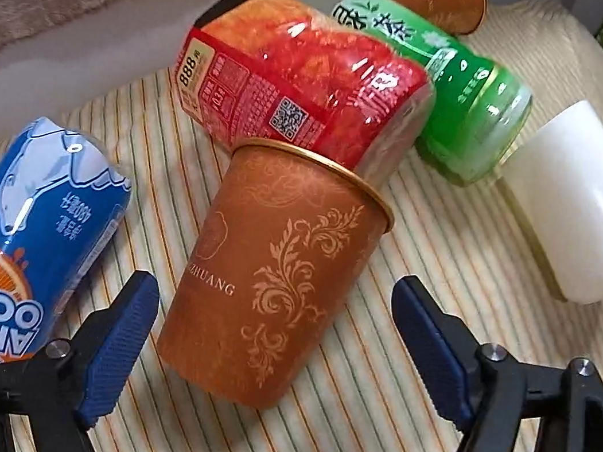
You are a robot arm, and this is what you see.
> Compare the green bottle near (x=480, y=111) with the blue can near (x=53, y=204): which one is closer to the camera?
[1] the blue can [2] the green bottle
[1]
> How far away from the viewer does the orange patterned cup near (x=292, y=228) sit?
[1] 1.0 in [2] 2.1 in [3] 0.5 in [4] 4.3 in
[4]
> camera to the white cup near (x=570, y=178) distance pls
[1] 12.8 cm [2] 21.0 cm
[1]
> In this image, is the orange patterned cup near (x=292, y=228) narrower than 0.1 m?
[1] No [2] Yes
[2]
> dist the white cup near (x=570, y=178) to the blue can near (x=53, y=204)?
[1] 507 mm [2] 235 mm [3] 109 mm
[2]
